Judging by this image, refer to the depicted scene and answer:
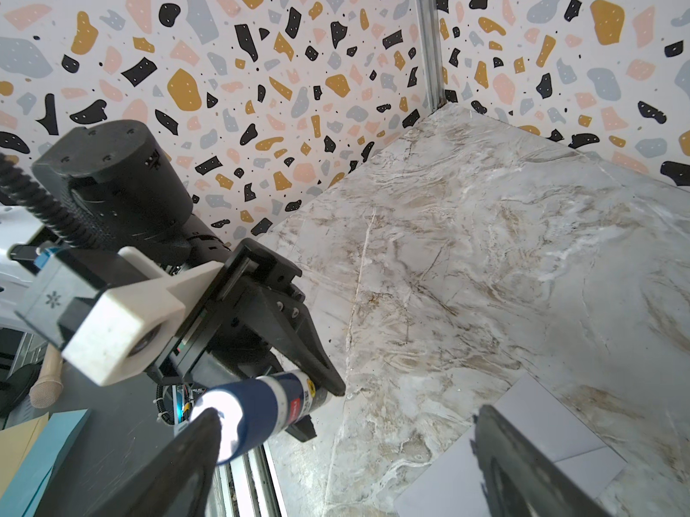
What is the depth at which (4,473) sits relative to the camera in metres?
0.542

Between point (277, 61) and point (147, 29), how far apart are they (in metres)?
0.222

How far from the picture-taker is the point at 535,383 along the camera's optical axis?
1.162 ft

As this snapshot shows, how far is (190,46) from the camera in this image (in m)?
0.528

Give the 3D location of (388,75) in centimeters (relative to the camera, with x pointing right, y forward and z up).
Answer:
(10.9, 71.5, 42.5)

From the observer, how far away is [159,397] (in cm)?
53.6

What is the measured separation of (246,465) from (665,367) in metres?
0.539

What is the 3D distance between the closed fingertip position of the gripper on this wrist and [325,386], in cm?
7.9

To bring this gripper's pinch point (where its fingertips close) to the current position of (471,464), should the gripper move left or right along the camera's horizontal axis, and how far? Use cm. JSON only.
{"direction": "right", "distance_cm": 14.5}

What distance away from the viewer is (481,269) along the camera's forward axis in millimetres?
463

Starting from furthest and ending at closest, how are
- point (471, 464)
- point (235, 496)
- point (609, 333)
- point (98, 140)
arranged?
1. point (235, 496)
2. point (609, 333)
3. point (471, 464)
4. point (98, 140)

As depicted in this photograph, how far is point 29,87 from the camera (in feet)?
1.531

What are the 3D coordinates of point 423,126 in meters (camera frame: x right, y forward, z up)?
(0.202, 0.739, 0.318)

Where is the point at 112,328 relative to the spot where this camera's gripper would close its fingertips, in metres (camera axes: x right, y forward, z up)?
(-0.089, 0.017, 0.025)

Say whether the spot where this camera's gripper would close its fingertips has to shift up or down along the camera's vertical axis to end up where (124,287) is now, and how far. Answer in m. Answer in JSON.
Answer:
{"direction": "up", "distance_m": 0.039}

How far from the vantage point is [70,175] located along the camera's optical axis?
0.549ft

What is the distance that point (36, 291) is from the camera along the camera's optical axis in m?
0.114

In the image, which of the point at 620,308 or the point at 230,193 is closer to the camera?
the point at 620,308

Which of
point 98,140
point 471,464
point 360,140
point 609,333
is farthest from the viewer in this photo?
point 360,140

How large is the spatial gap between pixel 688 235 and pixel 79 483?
3.267 ft

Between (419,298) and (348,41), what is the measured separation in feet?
1.796

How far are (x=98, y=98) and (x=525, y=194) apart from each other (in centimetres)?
76.7

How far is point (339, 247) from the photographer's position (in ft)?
1.966

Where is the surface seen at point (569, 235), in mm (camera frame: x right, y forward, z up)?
(348, 444, 33)

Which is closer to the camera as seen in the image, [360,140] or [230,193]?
[230,193]

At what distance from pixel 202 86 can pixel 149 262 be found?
1.822 ft

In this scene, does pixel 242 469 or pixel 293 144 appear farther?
pixel 293 144
